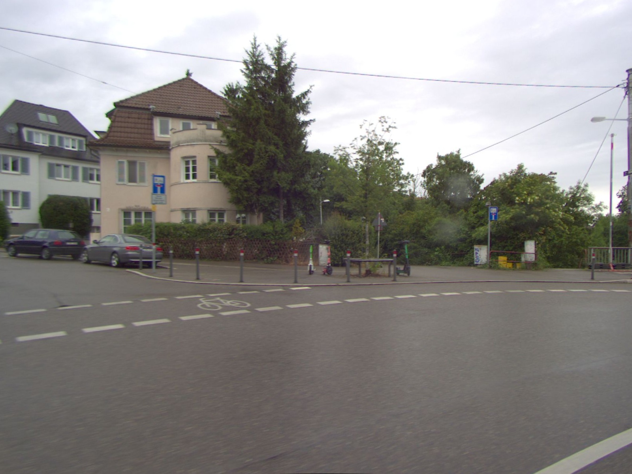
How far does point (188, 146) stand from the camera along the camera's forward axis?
23.8m

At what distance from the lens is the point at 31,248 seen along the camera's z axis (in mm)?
19269

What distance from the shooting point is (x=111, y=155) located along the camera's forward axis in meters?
24.8

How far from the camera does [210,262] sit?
62.0 ft

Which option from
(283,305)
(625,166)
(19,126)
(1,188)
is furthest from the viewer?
(19,126)

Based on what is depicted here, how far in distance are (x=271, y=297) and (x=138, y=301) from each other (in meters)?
2.58

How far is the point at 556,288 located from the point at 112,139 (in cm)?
2492

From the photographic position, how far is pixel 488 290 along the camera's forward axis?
992cm

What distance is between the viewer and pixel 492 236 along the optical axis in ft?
69.6

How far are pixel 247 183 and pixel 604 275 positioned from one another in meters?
16.6

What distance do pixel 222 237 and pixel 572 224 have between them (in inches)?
1232

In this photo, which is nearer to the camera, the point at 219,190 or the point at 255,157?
the point at 255,157

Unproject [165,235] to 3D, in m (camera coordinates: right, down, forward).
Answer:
(-8.36, -0.07, 21.91)

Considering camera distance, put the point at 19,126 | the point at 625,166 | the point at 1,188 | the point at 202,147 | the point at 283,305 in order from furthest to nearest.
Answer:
the point at 19,126
the point at 1,188
the point at 202,147
the point at 625,166
the point at 283,305

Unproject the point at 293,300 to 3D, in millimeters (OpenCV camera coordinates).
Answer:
(-453, 1244, 8010)

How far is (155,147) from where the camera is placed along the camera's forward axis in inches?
985

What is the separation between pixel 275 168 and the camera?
22.5 meters

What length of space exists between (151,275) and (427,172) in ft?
95.0

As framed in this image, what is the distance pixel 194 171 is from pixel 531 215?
2248cm

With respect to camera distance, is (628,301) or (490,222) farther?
(490,222)

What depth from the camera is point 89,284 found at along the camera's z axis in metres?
9.70

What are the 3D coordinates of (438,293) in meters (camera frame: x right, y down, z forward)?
(2.93, 1.30, 9.22)
